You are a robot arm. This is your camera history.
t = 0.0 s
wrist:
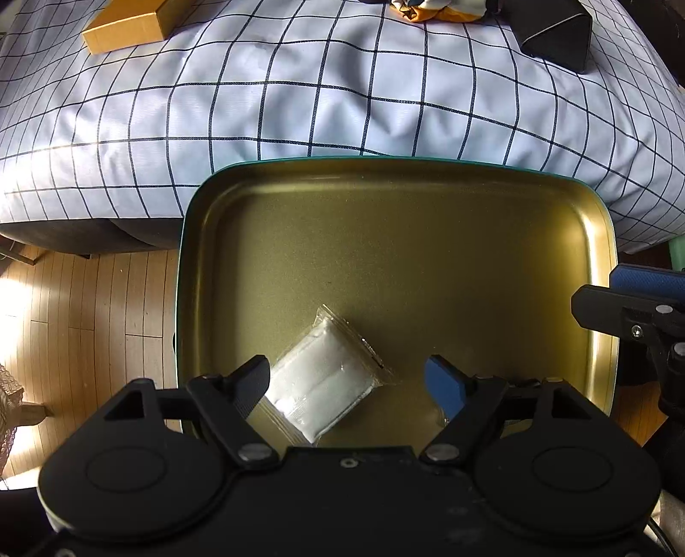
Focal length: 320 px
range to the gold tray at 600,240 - 7 in
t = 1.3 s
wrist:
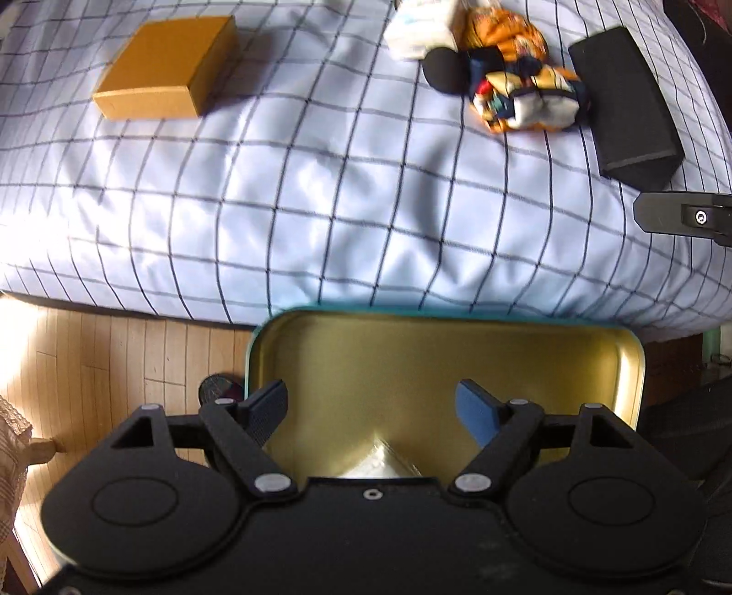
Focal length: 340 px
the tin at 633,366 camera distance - 9 in
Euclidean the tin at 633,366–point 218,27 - 16 in
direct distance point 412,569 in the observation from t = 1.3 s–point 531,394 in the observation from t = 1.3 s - 9 in
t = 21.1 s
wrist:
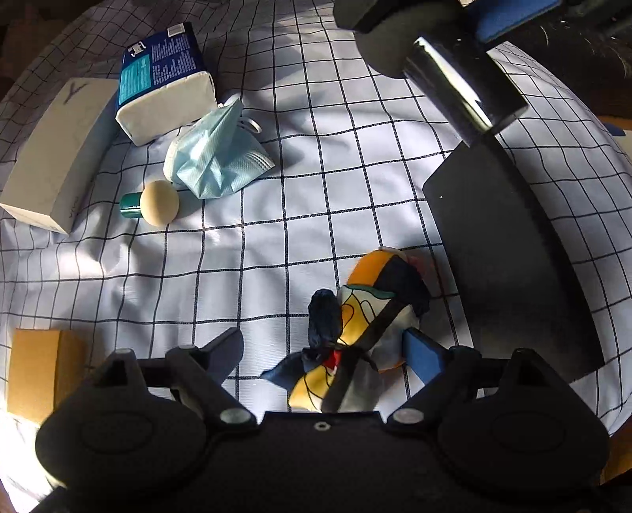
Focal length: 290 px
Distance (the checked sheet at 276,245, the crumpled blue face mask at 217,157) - 3 in
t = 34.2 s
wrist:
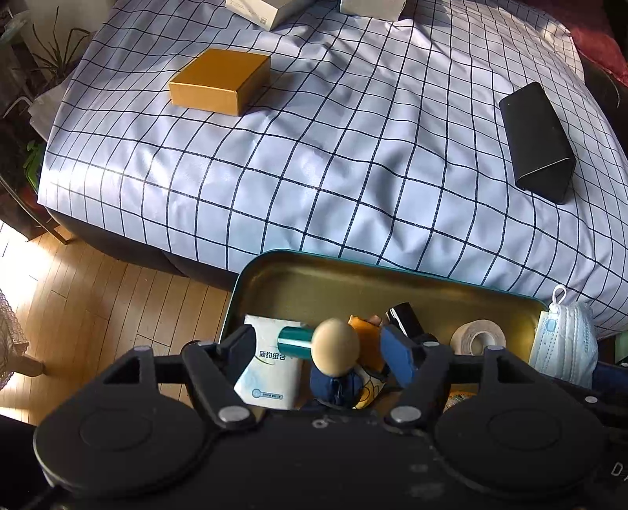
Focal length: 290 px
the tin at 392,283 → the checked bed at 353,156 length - 5 in
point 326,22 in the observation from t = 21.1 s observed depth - 13 in
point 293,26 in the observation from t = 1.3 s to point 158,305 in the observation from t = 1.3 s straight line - 9 in
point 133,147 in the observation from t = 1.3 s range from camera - 7 in
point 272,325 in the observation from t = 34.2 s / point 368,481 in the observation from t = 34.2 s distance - 8 in
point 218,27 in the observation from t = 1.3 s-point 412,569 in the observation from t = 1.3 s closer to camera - point 412,569 in the observation from t = 1.3 s
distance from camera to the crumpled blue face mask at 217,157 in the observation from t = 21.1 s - 8 in
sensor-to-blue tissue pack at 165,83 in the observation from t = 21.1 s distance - 8 in
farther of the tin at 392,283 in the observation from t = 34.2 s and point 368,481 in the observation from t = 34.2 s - the tin at 392,283 in the observation from t = 34.2 s
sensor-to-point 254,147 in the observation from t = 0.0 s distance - 8 in
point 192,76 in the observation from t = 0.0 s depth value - 7 in
